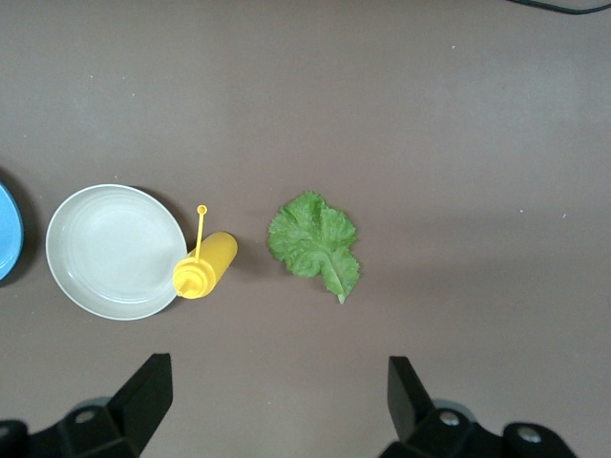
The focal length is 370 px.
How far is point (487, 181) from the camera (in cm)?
52.3
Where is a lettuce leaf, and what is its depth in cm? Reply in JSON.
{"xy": [312, 234], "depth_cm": 52.6}
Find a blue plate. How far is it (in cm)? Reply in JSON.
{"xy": [11, 226], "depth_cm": 51.1}
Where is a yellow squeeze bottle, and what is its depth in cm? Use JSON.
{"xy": [200, 271], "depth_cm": 39.3}
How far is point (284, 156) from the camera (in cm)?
51.3
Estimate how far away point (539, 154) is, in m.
0.516
